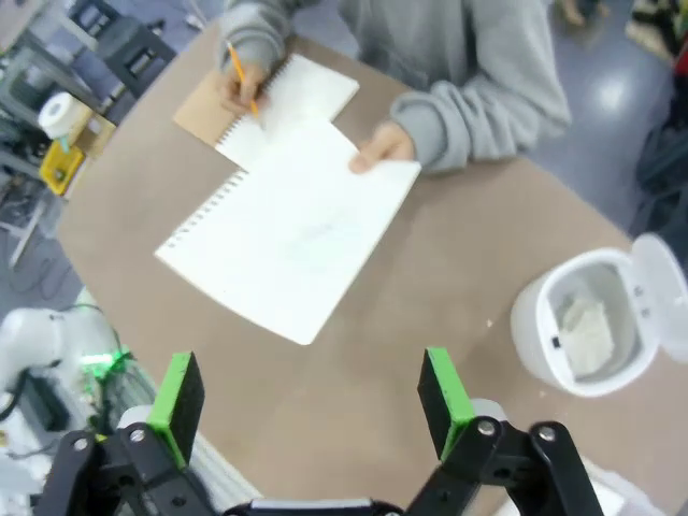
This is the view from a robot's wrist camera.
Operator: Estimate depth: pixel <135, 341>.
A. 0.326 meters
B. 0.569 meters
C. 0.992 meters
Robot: B. 0.569 meters
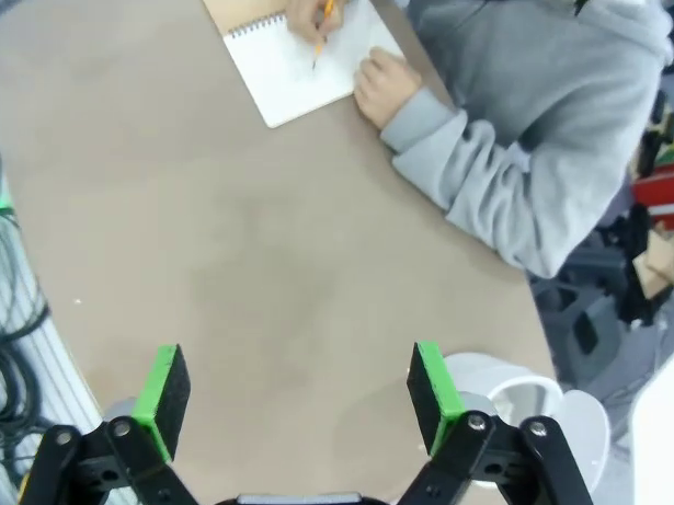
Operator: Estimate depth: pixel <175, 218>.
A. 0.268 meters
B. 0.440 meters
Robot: B. 0.440 meters
